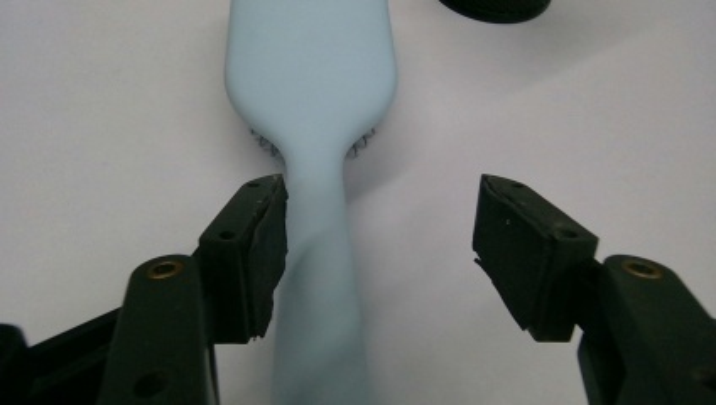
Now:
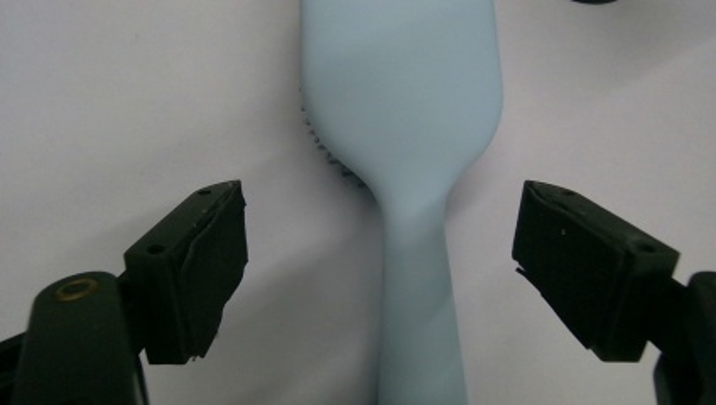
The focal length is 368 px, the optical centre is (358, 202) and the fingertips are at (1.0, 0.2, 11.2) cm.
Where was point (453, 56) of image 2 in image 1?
[349, 44]
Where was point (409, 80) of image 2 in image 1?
[310, 61]
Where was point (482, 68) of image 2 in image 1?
[375, 52]
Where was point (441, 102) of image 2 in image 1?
[337, 77]
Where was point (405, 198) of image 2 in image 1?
[304, 155]
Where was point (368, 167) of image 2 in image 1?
[275, 130]
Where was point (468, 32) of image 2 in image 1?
[362, 27]
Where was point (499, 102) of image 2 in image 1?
[393, 78]
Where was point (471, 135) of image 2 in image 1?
[366, 103]
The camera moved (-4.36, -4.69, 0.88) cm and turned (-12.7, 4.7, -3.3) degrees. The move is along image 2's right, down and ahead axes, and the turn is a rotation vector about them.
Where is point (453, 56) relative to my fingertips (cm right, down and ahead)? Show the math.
In image 1: (349, 44)
Lens distortion: small
With the camera's turn undone = (349, 44) rotated by (12.7, -4.7, 3.3) degrees = (328, -67)
Parallax in x = 328 - 453 = -125 px
Pixels from centre = 328 - 358 = -30 px
Depth = (focal length × move right - pixels from centre × move ahead) / parallax = (368 × (-4.36) - (-30) × 0.88) / (-125) = (-1604.48 - (-26.4)) / (-125) = -1578.08 / (-125) = 12.6 cm
Right of the camera = (x - centre x) × depth / focal length = (453 - 358) × 12.6 / 368 = 3.3 cm
Down from the camera = (y - centre y) × depth / focal length = (56 - 202) × 12.6 / 368 = -5.0 cm
From the fingertips = (right, down, depth) - fingertips = (3.3, -5.0, 12.6) - (1.0, 0.2, 11.2) = (2.3, -5.2, 1.4) cm
Would closing now pinch that exact spot? no
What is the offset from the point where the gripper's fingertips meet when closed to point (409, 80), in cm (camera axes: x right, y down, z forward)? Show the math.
In image 1: (310, 61)
Lens distortion: small
With the camera's turn undone = (310, 61) rotated by (12.7, -4.7, 3.3) degrees = (283, -50)
Parallax in y = -50 - 80 = -130 px
Pixels from centre = -50 - 202 = -252 px
Depth = (focal length × move down - pixels from centre × move ahead) / parallax = (368 × (-4.69) - (-252) × 0.88) / (-130) = (-1725.92 - (-221.76)) / (-130) = -1504.16 / (-130) = 11.6 cm
Right of the camera = (x - centre x) × depth / focal length = (409 - 358) × 11.6 / 368 = 1.6 cm
Down from the camera = (y - centre y) × depth / focal length = (80 - 202) × 11.6 / 368 = -3.8 cm
From the fingertips = (right, down, depth) - fingertips = (1.6, -3.8, 11.6) - (1.0, 0.2, 11.2) = (0.6, -4.0, 0.4) cm
Would closing now pinch that exact spot? no
